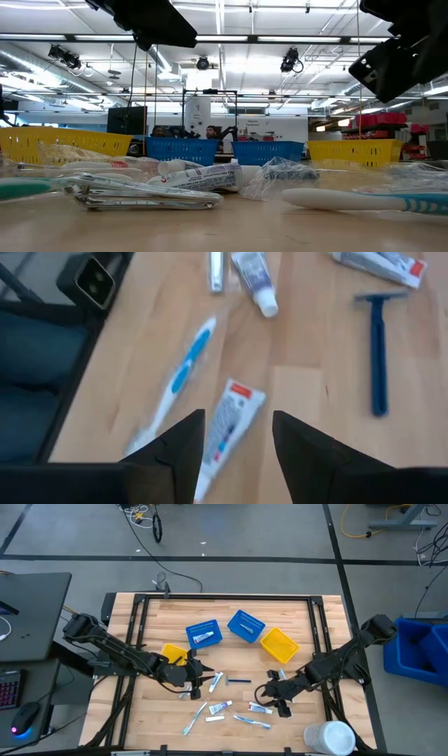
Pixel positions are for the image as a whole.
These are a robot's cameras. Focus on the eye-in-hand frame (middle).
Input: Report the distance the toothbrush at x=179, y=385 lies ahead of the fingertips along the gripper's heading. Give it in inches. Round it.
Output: 4
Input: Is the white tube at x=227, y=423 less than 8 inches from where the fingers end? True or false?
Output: true
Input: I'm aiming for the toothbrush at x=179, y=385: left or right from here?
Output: left
